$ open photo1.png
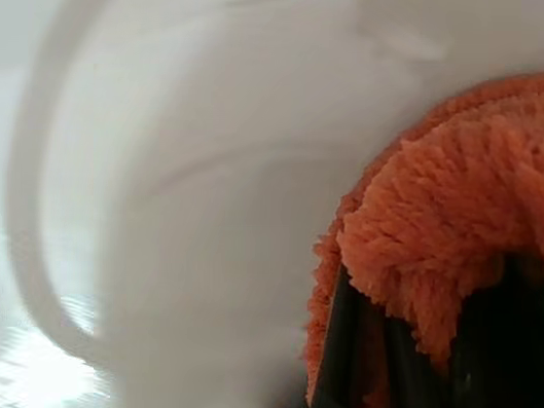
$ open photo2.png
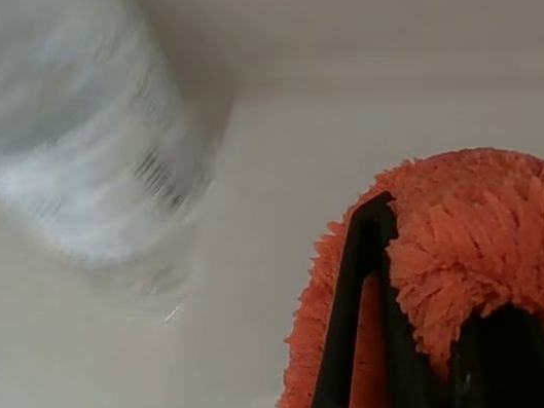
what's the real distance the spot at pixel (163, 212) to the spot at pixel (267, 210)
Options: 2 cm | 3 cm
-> 3 cm
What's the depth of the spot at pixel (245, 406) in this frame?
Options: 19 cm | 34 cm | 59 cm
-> 19 cm
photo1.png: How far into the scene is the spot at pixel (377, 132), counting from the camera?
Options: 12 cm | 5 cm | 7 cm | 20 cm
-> 12 cm
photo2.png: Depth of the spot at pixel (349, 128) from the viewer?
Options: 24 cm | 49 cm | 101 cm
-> 24 cm
